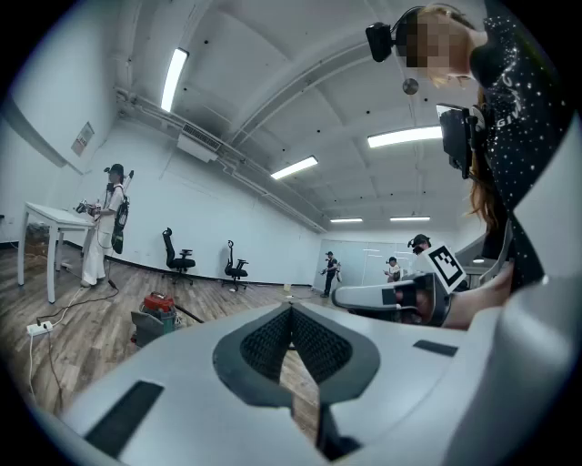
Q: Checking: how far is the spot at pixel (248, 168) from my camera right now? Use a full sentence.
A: The spot at pixel (248, 168) appears at a camera distance of 3.66 meters.
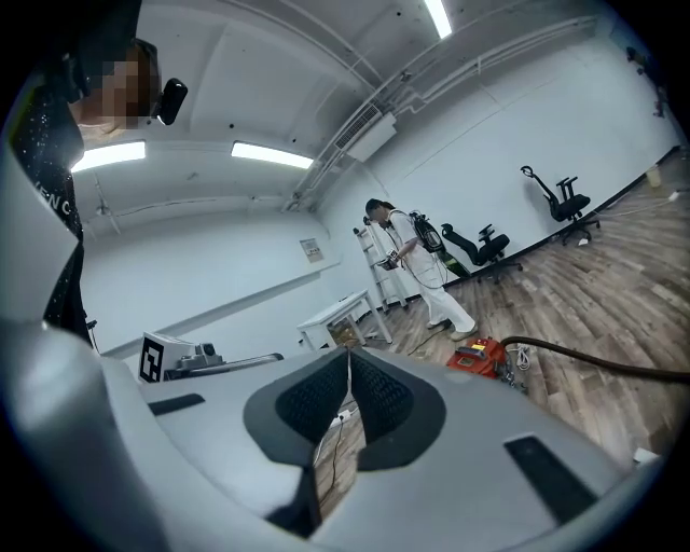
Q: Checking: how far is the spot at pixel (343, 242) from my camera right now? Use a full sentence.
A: The spot at pixel (343, 242) appears at a camera distance of 4.04 meters.
